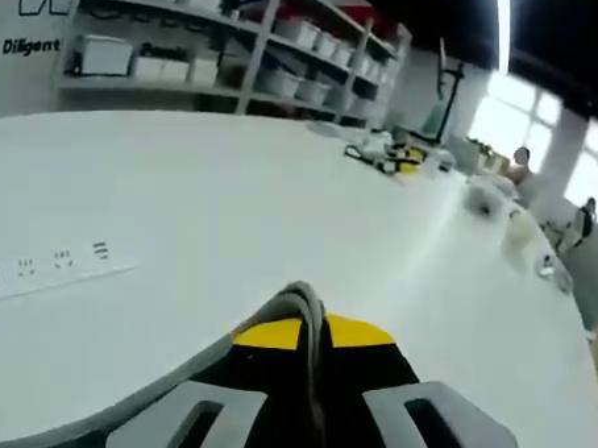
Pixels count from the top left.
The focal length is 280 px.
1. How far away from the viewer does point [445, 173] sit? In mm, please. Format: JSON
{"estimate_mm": 1198}
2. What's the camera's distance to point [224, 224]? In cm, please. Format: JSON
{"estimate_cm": 33.2}
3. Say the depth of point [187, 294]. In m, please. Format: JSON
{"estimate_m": 0.220}
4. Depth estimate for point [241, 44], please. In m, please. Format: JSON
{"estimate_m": 2.386}
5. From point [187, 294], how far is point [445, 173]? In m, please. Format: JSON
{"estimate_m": 1.297}
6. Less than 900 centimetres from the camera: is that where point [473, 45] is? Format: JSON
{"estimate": true}
